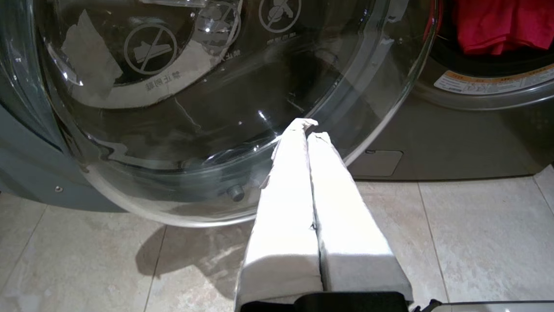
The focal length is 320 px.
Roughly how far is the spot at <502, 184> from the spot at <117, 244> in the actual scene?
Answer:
About 105.0 centimetres
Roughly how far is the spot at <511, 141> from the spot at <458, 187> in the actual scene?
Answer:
About 18.8 centimetres
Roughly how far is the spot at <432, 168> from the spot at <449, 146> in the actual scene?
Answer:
About 9.1 centimetres
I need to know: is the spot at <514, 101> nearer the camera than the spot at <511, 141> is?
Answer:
Yes
